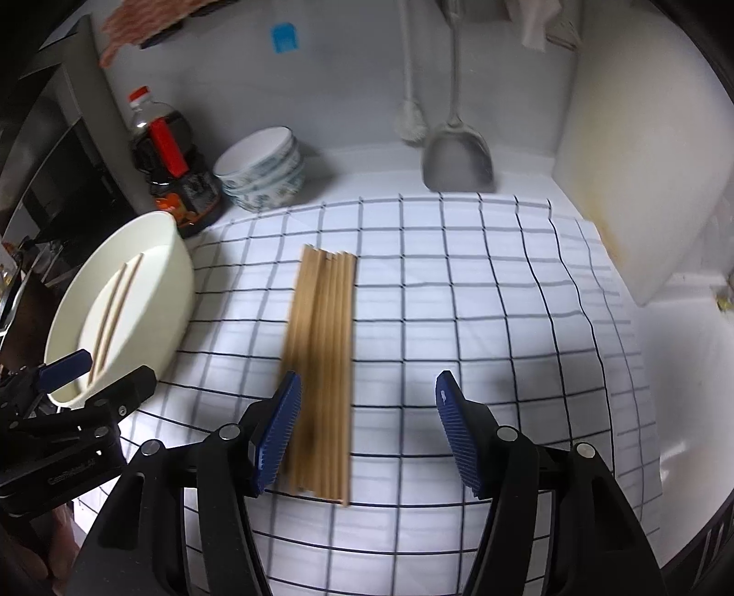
estimated depth of the spot at pixel column 199, row 415: 21.5 cm
camera depth of the spot at pixel column 387, row 141: 36.5 cm
the spot at pixel column 550, row 377 vs the spot at pixel column 550, row 197 nearer camera: the spot at pixel column 550, row 377
camera range to the spot at pixel column 573, row 386: 19.0 cm
the spot at pixel column 573, row 386 → the spot at pixel column 387, row 141 length: 39.2 cm
Distance (the spot at pixel column 550, row 377, the spot at pixel column 199, row 415): 31.4 cm
